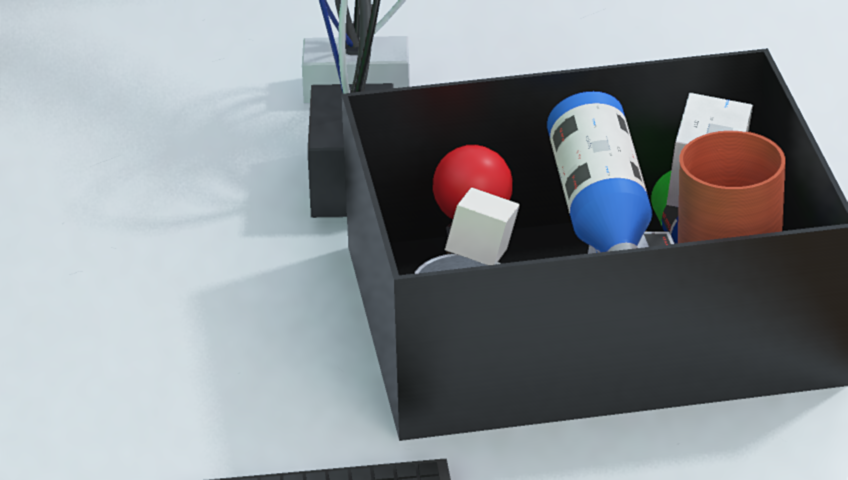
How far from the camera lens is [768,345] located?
2.575 metres

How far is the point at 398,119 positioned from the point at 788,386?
0.437m

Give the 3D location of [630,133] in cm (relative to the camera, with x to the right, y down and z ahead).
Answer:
(19.3, -10.0, 278.5)

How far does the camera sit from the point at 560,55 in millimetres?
3091

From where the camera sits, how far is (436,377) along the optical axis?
253.3 centimetres

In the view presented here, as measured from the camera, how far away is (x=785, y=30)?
3.123m

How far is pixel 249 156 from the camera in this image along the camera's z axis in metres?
2.944

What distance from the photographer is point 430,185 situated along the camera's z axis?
2.780 metres

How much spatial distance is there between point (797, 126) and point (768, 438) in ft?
0.974

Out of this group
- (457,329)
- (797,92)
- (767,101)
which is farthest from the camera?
(797,92)

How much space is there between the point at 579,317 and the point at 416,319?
0.141m

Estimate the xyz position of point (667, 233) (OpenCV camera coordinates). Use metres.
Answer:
(0.217, -0.006, 2.659)

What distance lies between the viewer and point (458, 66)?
3078mm

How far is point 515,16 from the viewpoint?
10.366ft

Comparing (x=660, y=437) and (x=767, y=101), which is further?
(x=767, y=101)

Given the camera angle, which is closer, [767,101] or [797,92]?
[767,101]

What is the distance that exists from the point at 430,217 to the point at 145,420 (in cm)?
36.8
